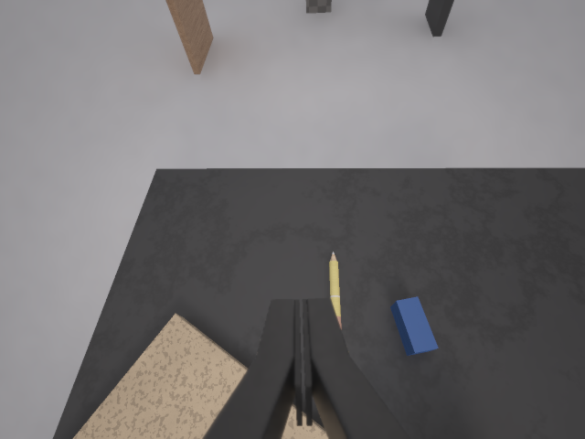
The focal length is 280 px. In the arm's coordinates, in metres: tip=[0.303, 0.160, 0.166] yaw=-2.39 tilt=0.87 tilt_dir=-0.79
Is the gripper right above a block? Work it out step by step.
Block: at (413, 326)
Where the gripper would land if lowered vertically: (309, 359)
Error right in the image ≈ 0.094 m
Error up in the image ≈ 0.023 m
Image right, in the arm's axes = (cos(yaw), sin(yaw)) = (cos(-2.39), sin(-2.39)) = (-0.731, -0.683)
Image up, in the arm's axes = (-sin(yaw), cos(yaw)) = (0.683, -0.731)
Move = error right · image right + error up · image up = 0.094 · (-0.731, -0.683) + 0.023 · (0.683, -0.731) = (-0.053, -0.081) m
New position = tip + move = (0.303, 0.160) + (-0.053, -0.081) = (0.250, 0.079) m
Distance to move = √((-0.053)² + (-0.081)²) = 0.097 m
Lined up (within 0.02 m)? 0.097 ≥ 0.02, so no
